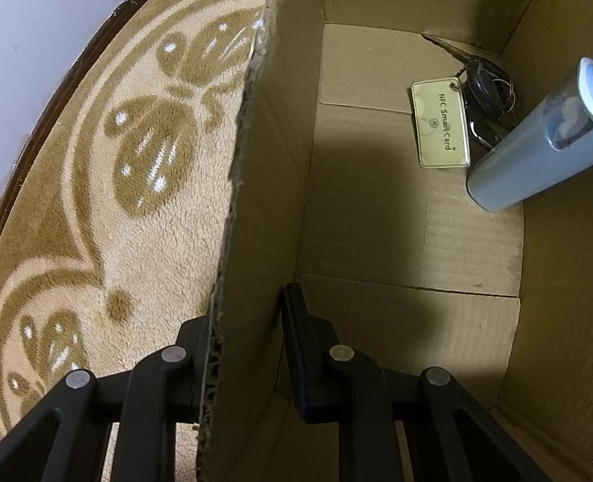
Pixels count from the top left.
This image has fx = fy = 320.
<question>Depth estimate for point column 4, row 266, please. Give it in cm. Spell it out.</question>
<answer>twenty-two centimetres</answer>
<question>From where this photo was taken, how far away is point column 219, row 161 (cm)? Spell it out.</question>
<answer>nineteen centimetres</answer>
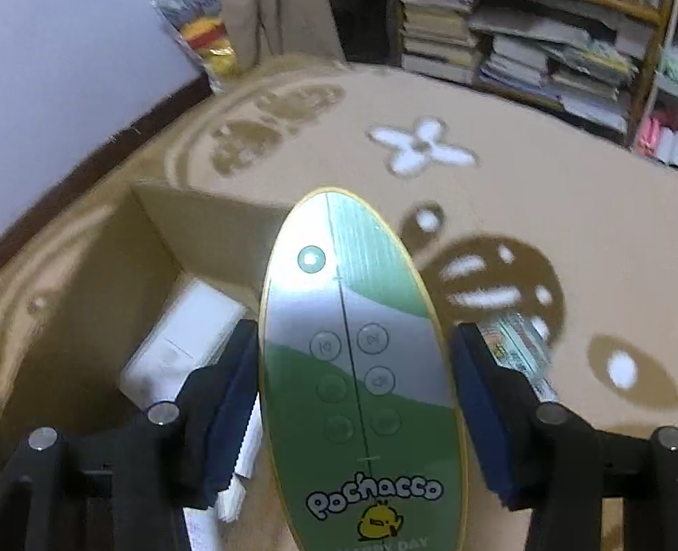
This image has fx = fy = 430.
<question>Depth estimate for point column 604, row 245, please. Give it in cm. Spell it out.</question>
<answer>thirty-two centimetres</answer>
<question>From where this photo was taken, how far away is point column 182, row 358 (cm)? Spell it out.</question>
<answer>twenty-eight centimetres</answer>
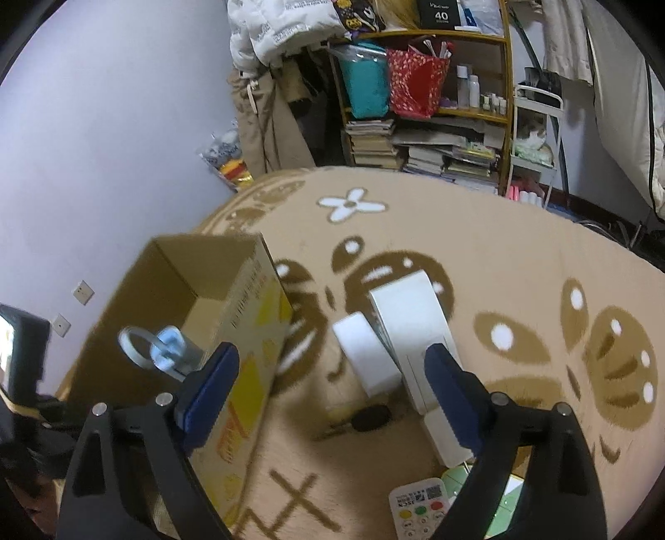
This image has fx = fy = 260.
<question>Depth estimate for point column 118, row 203, please. Give it in cm. Spell it out.</question>
<answer>seventy-seven centimetres</answer>
<question>From where this photo was taken, how far away is point column 229, row 211 (cm)? Spell it out.</question>
<answer>forty-nine centimetres</answer>
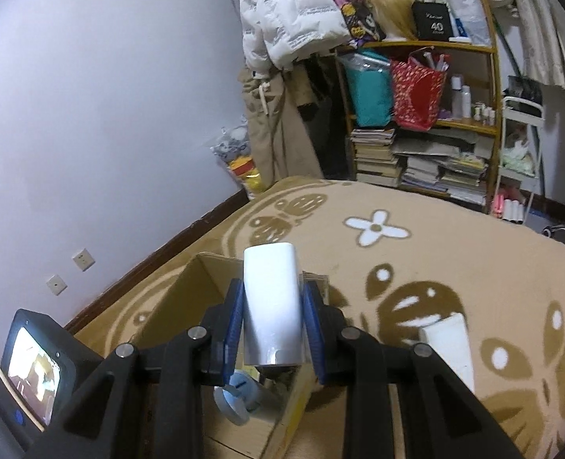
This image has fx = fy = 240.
<question>Depth estimate for point column 270, row 225, please. Give it in cm. Spell it out.</question>
<answer>forty-six centimetres</answer>
<question>From where this photo was taken, how far away is point column 196, row 86 (cm)? Spell it out.</question>
<answer>ninety-nine centimetres</answer>
